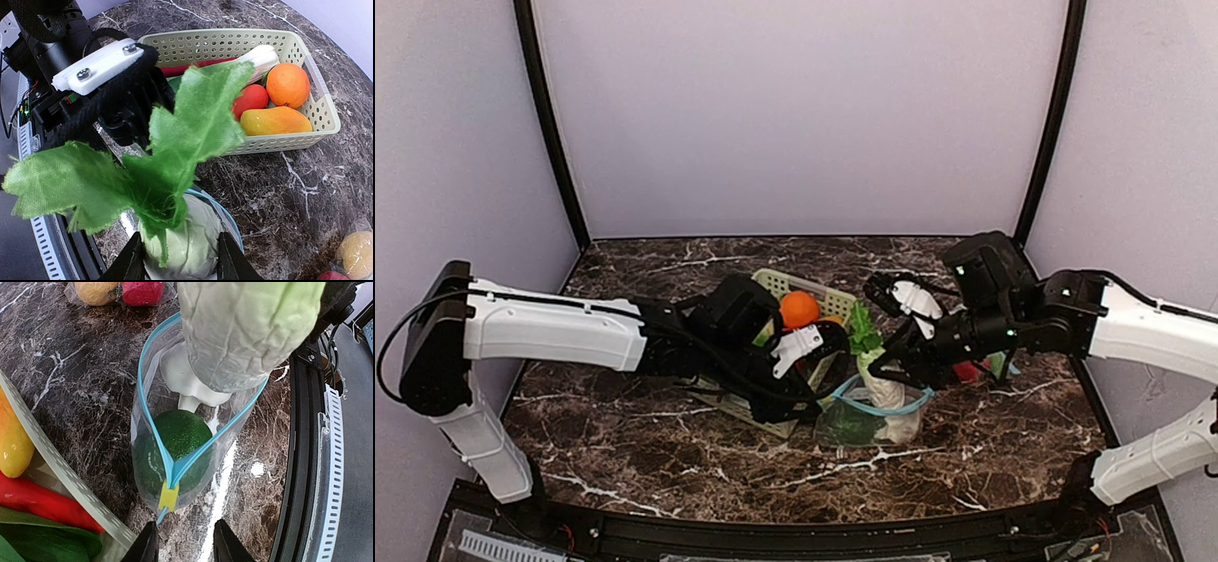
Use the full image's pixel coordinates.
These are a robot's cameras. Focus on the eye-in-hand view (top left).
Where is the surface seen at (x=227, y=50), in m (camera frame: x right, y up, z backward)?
(0.087, 0.168, -0.342)

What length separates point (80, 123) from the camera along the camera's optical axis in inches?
2.39

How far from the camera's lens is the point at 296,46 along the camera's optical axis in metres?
0.294

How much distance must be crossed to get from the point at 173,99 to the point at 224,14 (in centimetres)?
49.5

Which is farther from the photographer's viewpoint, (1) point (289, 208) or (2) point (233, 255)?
(1) point (289, 208)

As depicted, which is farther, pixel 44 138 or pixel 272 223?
pixel 44 138

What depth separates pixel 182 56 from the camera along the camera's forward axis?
14.12 inches

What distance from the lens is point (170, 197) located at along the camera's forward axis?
0.075m

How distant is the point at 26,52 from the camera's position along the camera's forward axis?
1.081ft

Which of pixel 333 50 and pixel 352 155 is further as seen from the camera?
pixel 333 50

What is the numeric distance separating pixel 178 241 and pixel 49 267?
0.338m

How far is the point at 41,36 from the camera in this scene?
0.369ft

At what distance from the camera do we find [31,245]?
26.6 centimetres

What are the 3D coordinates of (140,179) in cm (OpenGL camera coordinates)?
(-1.6, -1.5, -7.5)

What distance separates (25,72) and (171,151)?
0.525 m

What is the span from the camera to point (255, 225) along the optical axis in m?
0.259

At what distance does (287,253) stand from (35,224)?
43.2 centimetres
